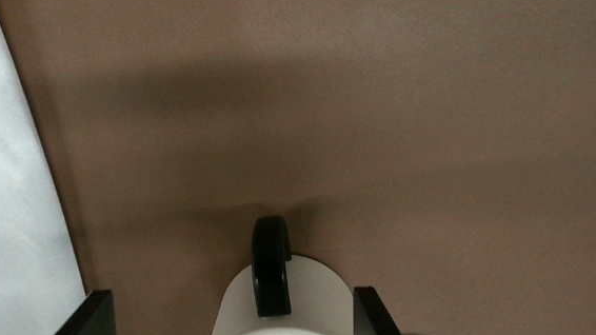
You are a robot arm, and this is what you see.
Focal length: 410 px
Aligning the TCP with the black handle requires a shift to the right.
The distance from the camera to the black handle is 19.2 cm.
